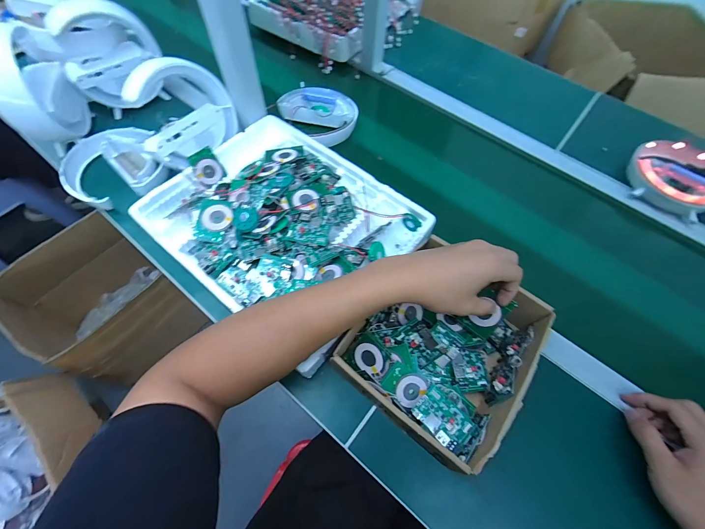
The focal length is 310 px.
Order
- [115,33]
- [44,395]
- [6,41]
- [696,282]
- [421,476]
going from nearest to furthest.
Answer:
[421,476]
[6,41]
[115,33]
[696,282]
[44,395]

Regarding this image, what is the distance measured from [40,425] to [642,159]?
138.7 centimetres

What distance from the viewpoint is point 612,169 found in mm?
596

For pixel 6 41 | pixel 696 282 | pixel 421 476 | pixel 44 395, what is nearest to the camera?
pixel 421 476

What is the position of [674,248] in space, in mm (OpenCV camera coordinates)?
(627, -32, 601)

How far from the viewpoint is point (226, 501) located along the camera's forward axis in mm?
918

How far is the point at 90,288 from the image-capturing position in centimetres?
102.3

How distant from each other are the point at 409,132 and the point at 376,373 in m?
0.658

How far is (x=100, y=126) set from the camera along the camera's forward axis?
0.584m

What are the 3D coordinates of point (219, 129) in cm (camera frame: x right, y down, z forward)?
(-21.6, -21.9, 50.0)

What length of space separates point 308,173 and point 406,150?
437 mm

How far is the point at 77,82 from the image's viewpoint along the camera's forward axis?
0.508 meters

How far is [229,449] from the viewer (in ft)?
3.180

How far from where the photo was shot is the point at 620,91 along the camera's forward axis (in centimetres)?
112.3

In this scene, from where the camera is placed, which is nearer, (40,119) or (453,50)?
(40,119)

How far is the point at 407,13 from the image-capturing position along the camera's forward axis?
763mm

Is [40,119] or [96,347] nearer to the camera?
[40,119]

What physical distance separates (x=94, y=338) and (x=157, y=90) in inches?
24.80

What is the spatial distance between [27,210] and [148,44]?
93.5 centimetres

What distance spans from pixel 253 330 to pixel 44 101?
0.495 m

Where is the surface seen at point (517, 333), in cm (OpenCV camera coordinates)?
(22.4, 9.3, 41.8)

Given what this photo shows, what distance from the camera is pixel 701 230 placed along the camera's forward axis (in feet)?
1.784

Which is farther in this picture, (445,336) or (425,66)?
(425,66)
